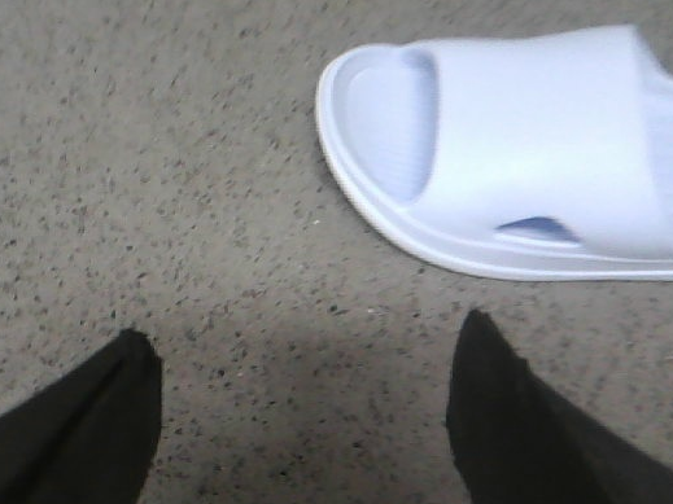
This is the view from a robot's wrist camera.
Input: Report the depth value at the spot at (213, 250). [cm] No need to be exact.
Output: 26cm
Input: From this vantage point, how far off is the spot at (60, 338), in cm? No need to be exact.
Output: 24cm
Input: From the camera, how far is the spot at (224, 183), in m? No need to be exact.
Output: 0.27m
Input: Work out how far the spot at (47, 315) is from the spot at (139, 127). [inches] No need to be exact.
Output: 4in
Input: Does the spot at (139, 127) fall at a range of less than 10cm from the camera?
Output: no
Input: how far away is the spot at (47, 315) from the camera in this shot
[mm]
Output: 245mm
